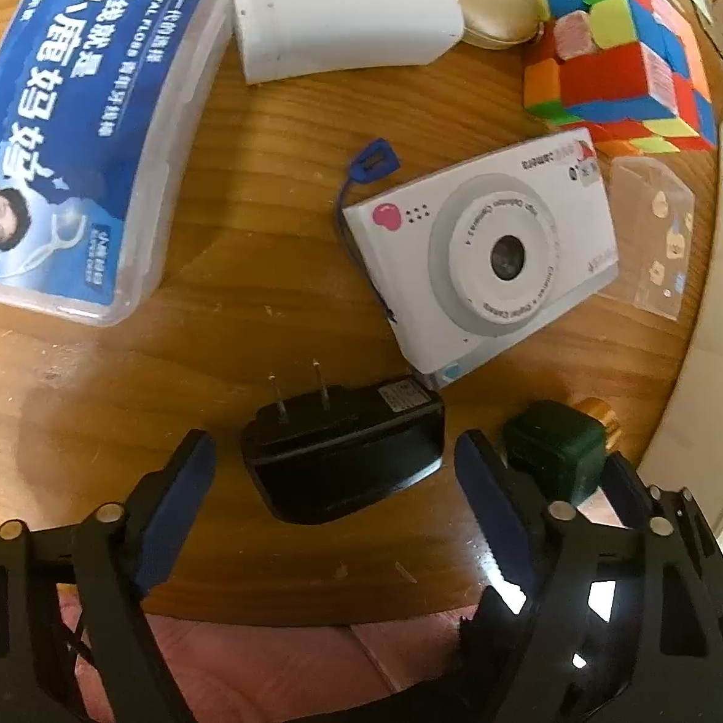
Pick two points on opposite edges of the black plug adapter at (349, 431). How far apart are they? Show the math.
Physical size ≈ 5.7 cm
Opposite edges: (247, 467), (442, 399)
Size in the image = √((442 - 247)² + (467 - 399)²) = 207 px
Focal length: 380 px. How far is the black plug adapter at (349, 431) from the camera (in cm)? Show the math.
Distance from the camera = focal length · physical size / size in the image = 380 · 5.7 / 207 = 10.5 cm
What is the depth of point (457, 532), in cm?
15.5
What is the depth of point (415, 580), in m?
0.161
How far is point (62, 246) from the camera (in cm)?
6.2
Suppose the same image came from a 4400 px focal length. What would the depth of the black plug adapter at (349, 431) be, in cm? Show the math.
Distance from the camera = focal length · physical size / size in the image = 4400 · 5.7 / 207 = 121.2 cm
